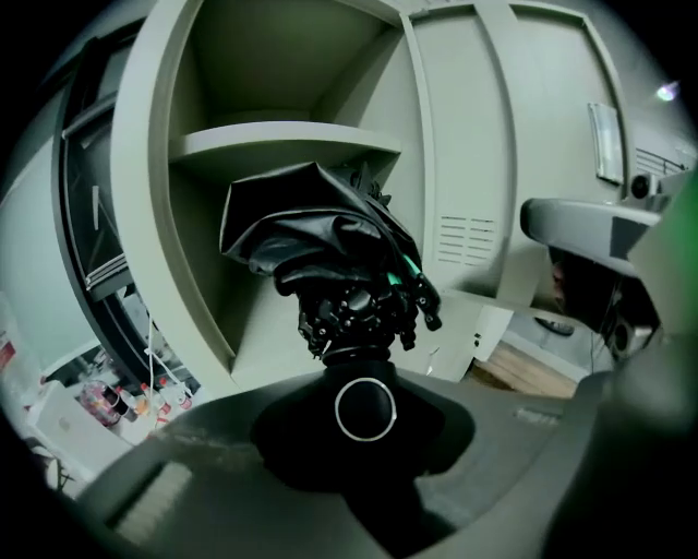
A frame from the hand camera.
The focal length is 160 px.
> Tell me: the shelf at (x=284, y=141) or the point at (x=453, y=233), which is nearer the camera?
shelf at (x=284, y=141)
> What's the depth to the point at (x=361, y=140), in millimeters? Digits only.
151
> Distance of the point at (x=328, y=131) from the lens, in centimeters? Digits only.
13.2
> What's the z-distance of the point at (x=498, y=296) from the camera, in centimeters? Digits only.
16.4
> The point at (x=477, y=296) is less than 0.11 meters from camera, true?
No
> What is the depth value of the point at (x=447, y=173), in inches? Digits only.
6.2
